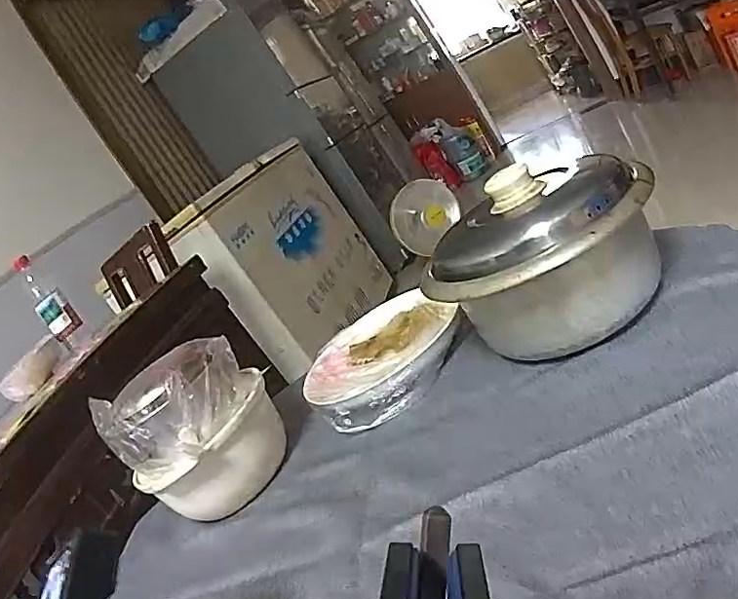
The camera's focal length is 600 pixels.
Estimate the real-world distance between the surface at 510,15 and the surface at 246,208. 327 cm.
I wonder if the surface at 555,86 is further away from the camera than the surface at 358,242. Yep.
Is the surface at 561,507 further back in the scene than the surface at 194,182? Nope.
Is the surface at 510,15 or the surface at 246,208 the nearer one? The surface at 246,208.
